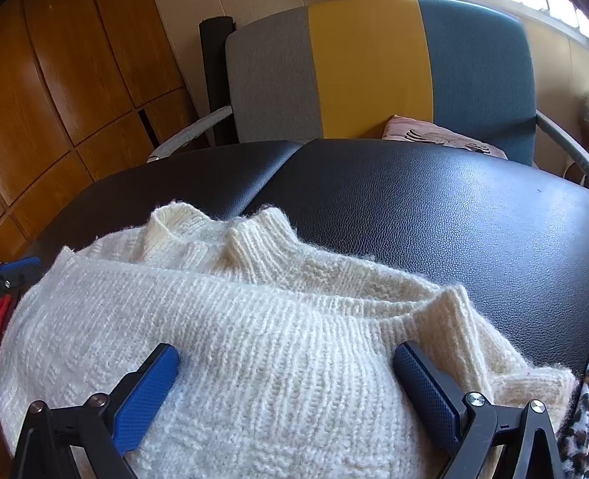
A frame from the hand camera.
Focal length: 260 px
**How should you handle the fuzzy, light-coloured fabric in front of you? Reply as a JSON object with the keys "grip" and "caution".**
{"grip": "pinch a raised fold gently between both fingers", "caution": "lift slowly so the fibres don't snag or stretch"}

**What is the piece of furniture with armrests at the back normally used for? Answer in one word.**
Sitting

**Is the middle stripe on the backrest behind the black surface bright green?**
No, it's mustard yellow.

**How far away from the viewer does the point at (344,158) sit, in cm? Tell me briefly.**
Around 32 centimeters.

